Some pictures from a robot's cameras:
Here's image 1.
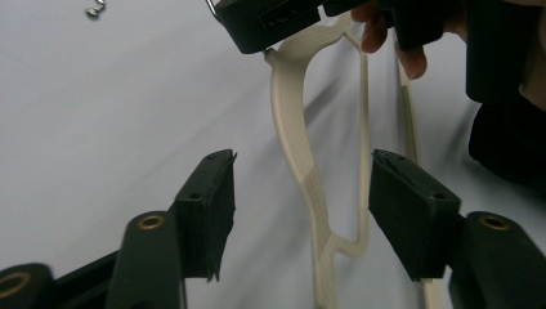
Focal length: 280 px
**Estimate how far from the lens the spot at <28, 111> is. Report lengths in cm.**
Roughly 18.7 cm

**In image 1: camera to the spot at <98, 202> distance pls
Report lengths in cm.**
Roughly 15.9 cm

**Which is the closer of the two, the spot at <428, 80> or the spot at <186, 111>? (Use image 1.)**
The spot at <186, 111>

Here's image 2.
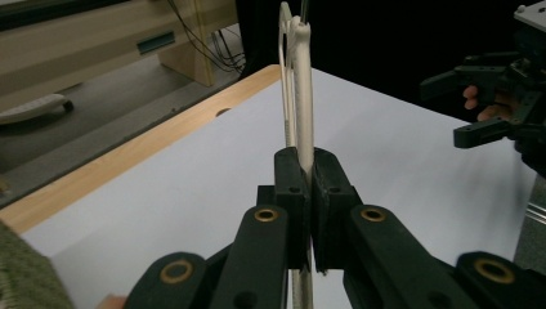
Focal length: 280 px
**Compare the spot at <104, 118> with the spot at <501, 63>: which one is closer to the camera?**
The spot at <501, 63>

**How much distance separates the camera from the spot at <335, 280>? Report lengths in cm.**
Roughly 31.9 cm

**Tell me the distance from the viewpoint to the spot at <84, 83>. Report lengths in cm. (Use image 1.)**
Roughly 20.5 cm

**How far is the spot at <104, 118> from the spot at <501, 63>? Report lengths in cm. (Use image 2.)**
Roughly 177.0 cm

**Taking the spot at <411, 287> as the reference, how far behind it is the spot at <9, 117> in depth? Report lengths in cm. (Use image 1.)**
Roughly 3.1 cm

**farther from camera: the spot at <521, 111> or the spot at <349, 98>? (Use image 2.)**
The spot at <349, 98>

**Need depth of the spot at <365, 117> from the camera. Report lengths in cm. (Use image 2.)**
Roughly 54.0 cm

